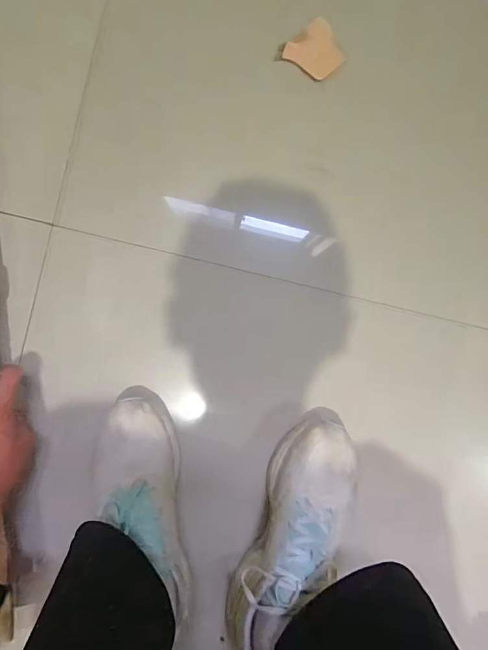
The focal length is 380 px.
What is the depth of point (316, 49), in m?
0.497
